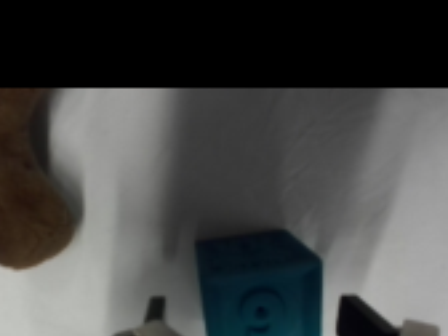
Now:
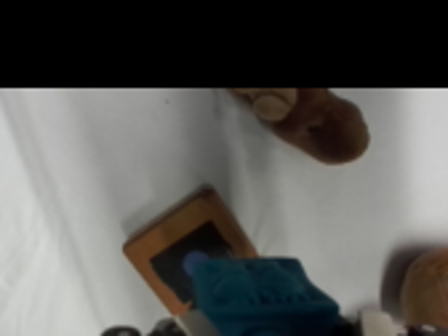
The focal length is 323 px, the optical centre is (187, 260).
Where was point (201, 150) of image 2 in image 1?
out of view
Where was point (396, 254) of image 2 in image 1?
out of view
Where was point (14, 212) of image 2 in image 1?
out of view
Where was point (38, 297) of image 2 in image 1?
out of view
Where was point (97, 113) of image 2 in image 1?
out of view
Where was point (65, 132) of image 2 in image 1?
out of view
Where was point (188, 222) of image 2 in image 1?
out of view
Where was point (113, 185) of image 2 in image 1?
out of view
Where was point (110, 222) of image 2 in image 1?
out of view
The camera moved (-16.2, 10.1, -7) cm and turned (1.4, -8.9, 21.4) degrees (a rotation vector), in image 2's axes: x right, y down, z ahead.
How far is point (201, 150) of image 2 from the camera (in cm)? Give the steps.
In image 1: out of view, so can't triangulate
Depth ≈ 27.2 cm
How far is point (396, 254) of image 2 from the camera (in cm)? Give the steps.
In image 1: out of view, so can't triangulate
Depth ≈ 29.6 cm
